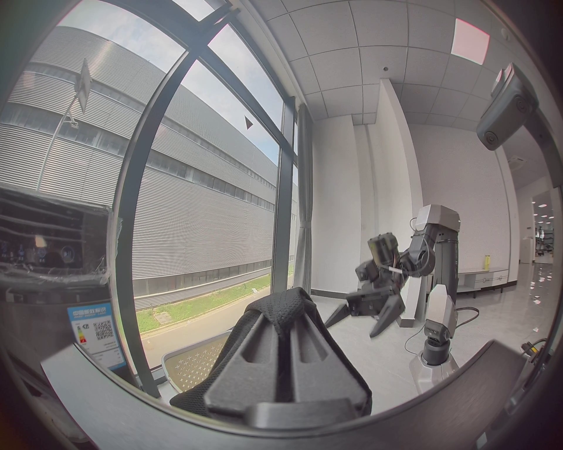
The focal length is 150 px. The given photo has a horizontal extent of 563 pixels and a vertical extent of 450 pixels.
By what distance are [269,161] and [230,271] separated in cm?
117.7

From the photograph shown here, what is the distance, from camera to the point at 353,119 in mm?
2268

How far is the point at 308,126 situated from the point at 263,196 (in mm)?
1591

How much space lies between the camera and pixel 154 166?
559 millimetres

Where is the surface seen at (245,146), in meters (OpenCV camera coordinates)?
(-0.309, -0.680, 1.212)

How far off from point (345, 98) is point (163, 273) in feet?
9.824

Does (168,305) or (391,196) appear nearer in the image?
(168,305)

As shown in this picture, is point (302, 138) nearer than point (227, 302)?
No

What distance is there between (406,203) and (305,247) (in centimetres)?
130.0

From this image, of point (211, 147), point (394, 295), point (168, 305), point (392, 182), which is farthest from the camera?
point (392, 182)

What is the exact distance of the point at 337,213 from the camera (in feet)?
6.959

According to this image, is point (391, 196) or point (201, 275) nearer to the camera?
point (201, 275)

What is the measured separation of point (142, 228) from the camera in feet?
1.694

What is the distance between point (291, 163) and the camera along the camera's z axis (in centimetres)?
185.6

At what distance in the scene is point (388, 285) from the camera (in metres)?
0.219

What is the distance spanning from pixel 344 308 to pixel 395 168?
2.045 meters

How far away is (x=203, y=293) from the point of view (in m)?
0.810

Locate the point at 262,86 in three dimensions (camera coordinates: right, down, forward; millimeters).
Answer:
(-222, -1615, 1392)

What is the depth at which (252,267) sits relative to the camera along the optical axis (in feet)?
4.173

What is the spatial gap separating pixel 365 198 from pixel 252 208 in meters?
1.811

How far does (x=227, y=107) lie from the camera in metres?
0.981

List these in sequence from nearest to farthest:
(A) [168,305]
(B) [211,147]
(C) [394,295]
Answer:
(C) [394,295], (A) [168,305], (B) [211,147]

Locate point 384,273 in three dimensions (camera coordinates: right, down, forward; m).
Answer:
(0.191, 0.090, 0.243)
